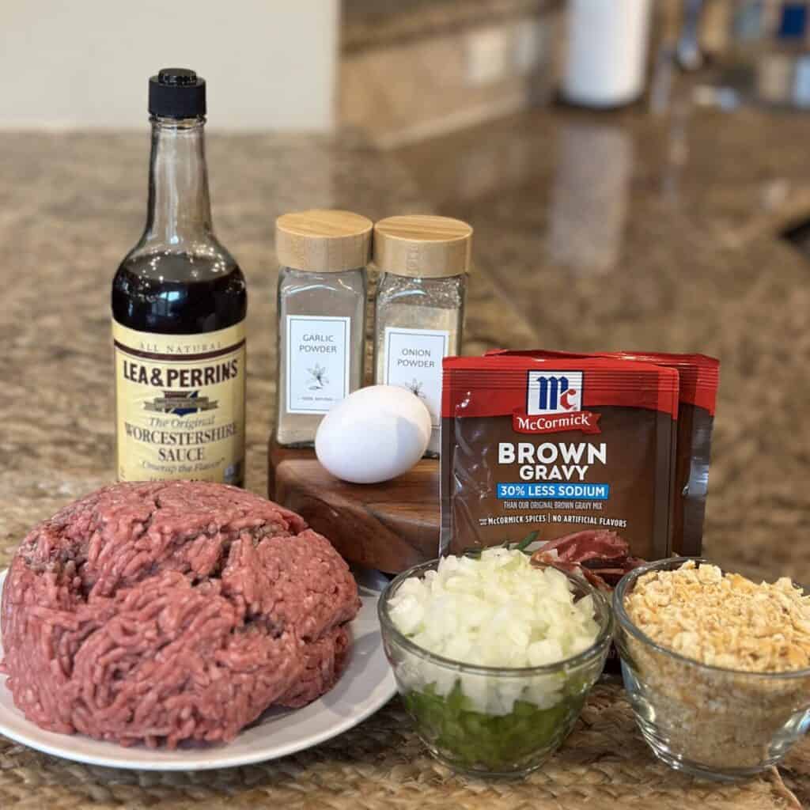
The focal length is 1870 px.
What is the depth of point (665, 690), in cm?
73.9
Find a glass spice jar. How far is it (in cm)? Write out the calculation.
Pixel: (419, 304)
Edges: (423, 215), (426, 453)
Apparent span = √((426 - 423)² + (453 - 215)²) = 238 px
Physical span ≈ 11.1 cm
Depth = focal length · physical span / apparent span = 1870 · 11.1 / 238 = 87.2 cm
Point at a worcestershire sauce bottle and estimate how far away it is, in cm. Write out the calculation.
Pixel: (177, 314)
Edges: (177, 68), (180, 476)
Apparent span = √((180 - 177)² + (476 - 68)²) = 408 px
Physical span ≈ 18.8 cm
Depth = focal length · physical span / apparent span = 1870 · 18.8 / 408 = 86.2 cm
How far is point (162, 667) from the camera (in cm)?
72.9
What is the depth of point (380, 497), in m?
0.86
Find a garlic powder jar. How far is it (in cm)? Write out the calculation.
Pixel: (319, 316)
Edges: (306, 446), (329, 211)
Apparent span = √((329 - 306)² + (446 - 211)²) = 236 px
Physical span ≈ 11.0 cm
Depth = focal length · physical span / apparent span = 1870 · 11.0 / 236 = 87.2 cm
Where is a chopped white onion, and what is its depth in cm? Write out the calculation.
Pixel: (493, 626)
Edges: (391, 618), (597, 634)
Apparent span = √((597 - 391)² + (634 - 618)²) = 207 px
Physical span ≈ 8.2 cm
Depth = focal length · physical span / apparent span = 1870 · 8.2 / 207 = 74.1 cm
